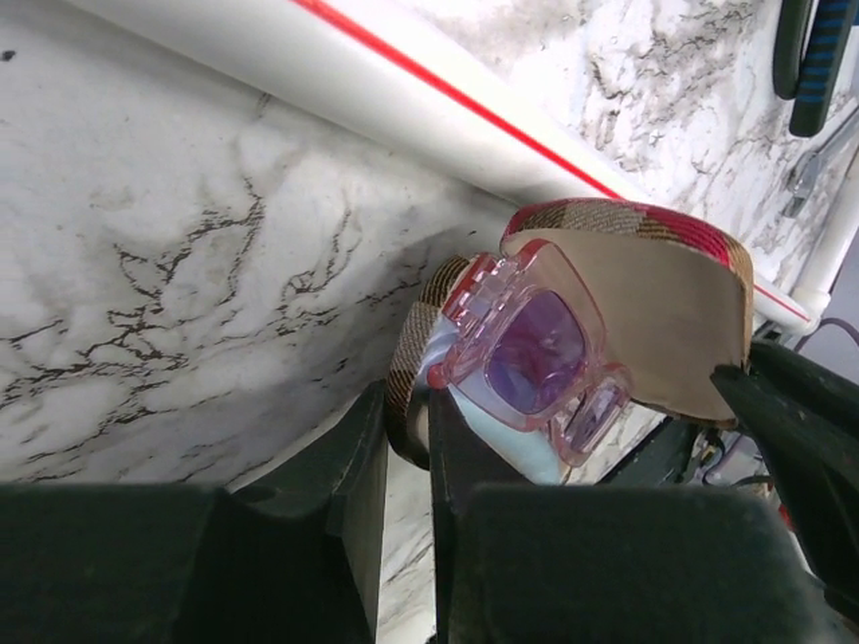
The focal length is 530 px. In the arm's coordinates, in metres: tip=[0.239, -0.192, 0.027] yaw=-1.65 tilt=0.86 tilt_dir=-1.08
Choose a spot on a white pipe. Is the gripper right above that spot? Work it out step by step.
White pipe: pixel (365, 66)
Where the gripper would land: (376, 375)
Error right in the image: about -0.022 m
Error up in the image: about 0.084 m
Image right, in the arm's axes = (cos(yaw), sin(yaw)) = (cos(-1.65), sin(-1.65)) = (-0.079, -0.997)
Image up, in the arm's axes = (-sin(yaw), cos(yaw)) = (0.997, -0.079)
Move = error right * image right + error up * image up = -0.022 * (-0.079, -0.997) + 0.084 * (0.997, -0.079) = (0.085, 0.015) m
Target = tip + move = (0.239, -0.192) + (0.085, 0.015) = (0.324, -0.177) m
Distance to move = sqrt(0.085^2 + 0.015^2) = 0.086 m
Lined up (within 0.02 m)? 0.086 >= 0.02, so no
